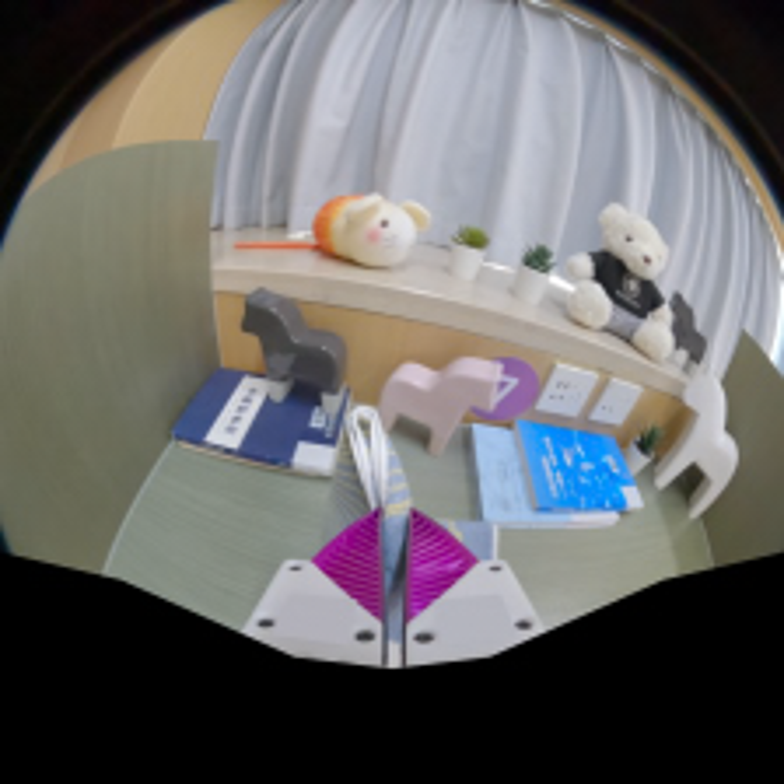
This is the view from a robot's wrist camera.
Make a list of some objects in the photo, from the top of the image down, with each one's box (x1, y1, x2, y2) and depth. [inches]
- orange and white plush toy: [238, 192, 430, 266]; 14.7 in
- white teddy bear: [567, 203, 676, 360]; 15.6 in
- small potted plant: [448, 224, 490, 280]; 17.9 in
- small potted plant: [511, 245, 553, 304]; 17.0 in
- dark gray horse figurine: [242, 287, 346, 396]; 14.0 in
- purple round sign: [472, 357, 539, 420]; 17.4 in
- pink horse figurine: [378, 357, 500, 455]; 14.9 in
- white electrical socket: [536, 364, 598, 416]; 16.8 in
- bright blue book: [172, 368, 350, 476]; 14.8 in
- white electrical socket: [588, 378, 640, 424]; 16.6 in
- bright blue book: [514, 420, 640, 511]; 15.8 in
- small potted plant: [623, 424, 665, 476]; 16.2 in
- light blue book: [472, 424, 620, 528]; 14.2 in

